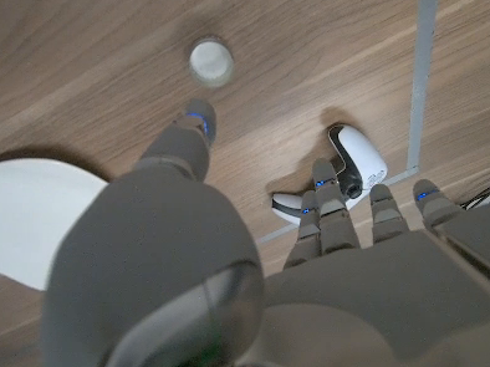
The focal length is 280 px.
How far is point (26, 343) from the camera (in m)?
0.576
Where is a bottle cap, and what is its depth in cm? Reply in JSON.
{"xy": [209, 62], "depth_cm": 25.1}
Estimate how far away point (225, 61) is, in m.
0.252
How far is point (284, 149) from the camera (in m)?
0.370
